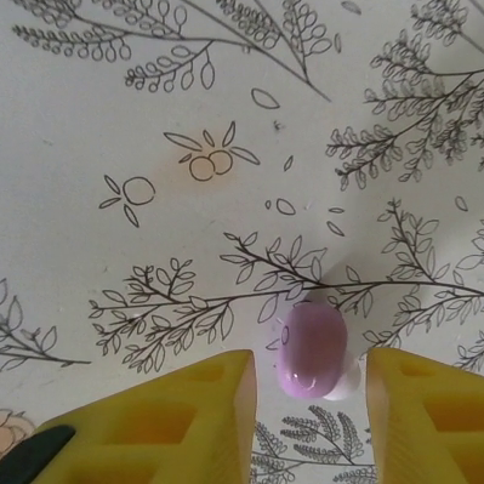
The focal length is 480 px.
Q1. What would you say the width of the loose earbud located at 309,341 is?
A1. It's about 1.5 centimeters across.

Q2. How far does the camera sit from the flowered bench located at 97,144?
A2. Its depth is about 8.6 centimeters.

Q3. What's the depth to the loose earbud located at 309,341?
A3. Estimated at 10.4 centimeters.

